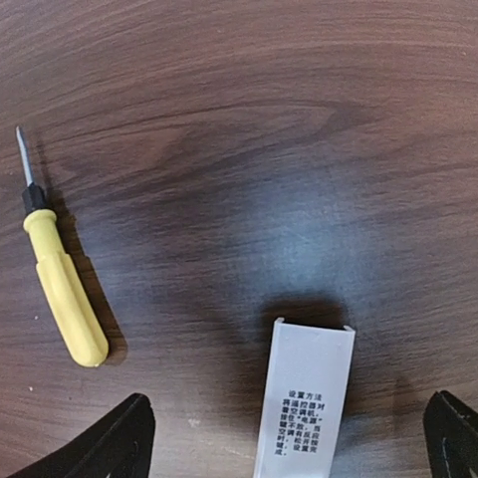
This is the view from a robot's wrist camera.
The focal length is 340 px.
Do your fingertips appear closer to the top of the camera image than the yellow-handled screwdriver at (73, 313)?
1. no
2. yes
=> 1
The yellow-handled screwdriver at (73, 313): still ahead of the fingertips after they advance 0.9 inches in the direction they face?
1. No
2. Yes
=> 2
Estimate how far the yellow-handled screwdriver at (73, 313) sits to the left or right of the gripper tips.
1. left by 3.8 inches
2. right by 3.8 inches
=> 1
